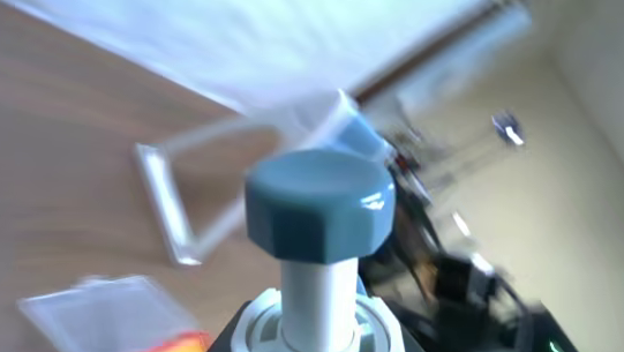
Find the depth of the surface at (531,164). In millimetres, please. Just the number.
2511
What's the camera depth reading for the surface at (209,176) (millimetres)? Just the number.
632
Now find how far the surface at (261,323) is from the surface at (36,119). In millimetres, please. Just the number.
417
